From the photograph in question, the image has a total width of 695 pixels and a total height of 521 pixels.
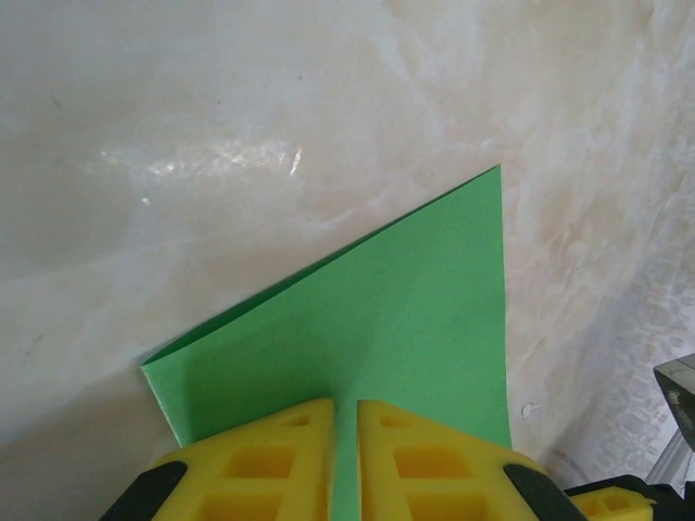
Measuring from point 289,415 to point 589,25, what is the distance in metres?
0.14

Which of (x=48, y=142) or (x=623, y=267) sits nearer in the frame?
(x=48, y=142)

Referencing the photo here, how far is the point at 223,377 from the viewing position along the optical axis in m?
0.07

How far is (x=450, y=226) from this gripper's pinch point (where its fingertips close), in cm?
5.3

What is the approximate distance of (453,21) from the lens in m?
0.09

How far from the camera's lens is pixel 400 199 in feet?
0.30

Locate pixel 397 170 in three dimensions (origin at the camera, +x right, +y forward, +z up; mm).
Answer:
(12, 90, 20)

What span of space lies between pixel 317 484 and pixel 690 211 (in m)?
0.31

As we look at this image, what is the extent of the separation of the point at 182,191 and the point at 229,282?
1.7 centimetres

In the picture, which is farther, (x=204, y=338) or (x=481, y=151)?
(x=481, y=151)

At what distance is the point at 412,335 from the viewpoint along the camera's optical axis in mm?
107

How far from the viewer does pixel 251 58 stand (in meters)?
0.06

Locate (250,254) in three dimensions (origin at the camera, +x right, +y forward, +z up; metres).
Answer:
(-0.015, 0.072, 0.002)

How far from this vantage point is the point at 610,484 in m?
0.20

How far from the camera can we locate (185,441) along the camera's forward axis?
0.07m

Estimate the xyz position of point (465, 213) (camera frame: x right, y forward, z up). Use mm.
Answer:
(32, 109, 13)

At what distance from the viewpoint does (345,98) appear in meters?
0.08

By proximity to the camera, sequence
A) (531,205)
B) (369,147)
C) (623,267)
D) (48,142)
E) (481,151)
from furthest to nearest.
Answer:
(623,267), (531,205), (481,151), (369,147), (48,142)

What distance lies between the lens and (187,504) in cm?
5.5

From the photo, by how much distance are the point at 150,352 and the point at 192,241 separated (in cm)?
1.8

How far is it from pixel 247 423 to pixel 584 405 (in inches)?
7.96

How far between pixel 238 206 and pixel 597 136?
0.462 feet

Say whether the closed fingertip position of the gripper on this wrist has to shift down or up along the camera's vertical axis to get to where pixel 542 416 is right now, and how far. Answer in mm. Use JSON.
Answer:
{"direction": "down", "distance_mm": 31}

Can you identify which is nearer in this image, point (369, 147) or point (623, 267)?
point (369, 147)

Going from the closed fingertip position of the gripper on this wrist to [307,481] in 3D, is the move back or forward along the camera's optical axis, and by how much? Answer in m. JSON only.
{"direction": "back", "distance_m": 0.034}

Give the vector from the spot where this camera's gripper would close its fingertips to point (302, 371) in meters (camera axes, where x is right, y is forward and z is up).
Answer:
(-0.008, -0.008, 0.013)

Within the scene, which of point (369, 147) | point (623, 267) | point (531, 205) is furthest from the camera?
point (623, 267)
